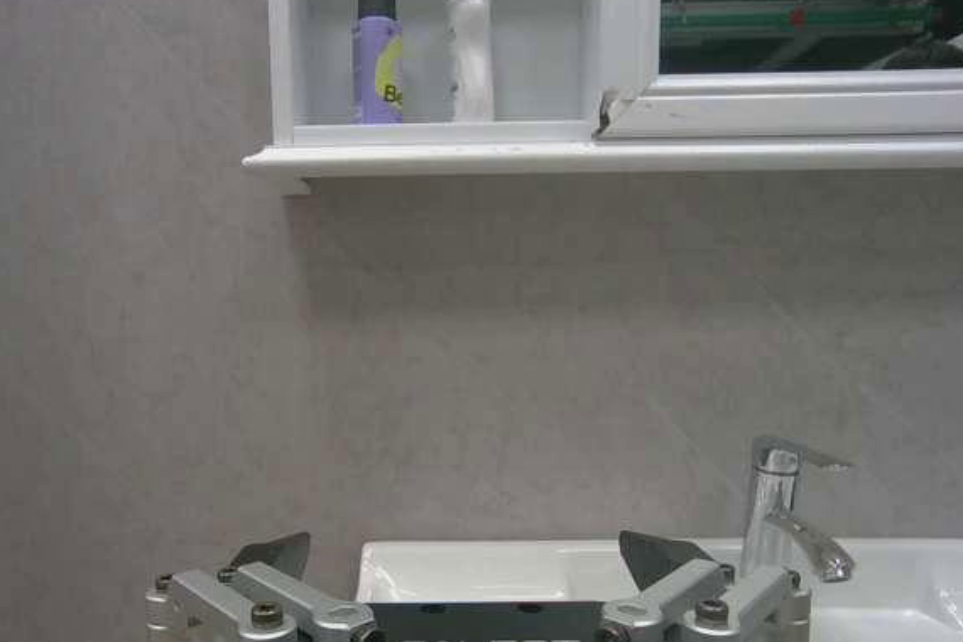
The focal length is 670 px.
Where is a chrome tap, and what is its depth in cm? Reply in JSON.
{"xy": [772, 526], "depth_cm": 62.1}
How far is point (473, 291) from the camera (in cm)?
68.6
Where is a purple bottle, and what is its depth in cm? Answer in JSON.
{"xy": [379, 32], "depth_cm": 57.2}
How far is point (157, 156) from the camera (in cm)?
68.4
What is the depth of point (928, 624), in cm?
67.4
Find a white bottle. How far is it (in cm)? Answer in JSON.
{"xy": [480, 105], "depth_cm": 60.0}
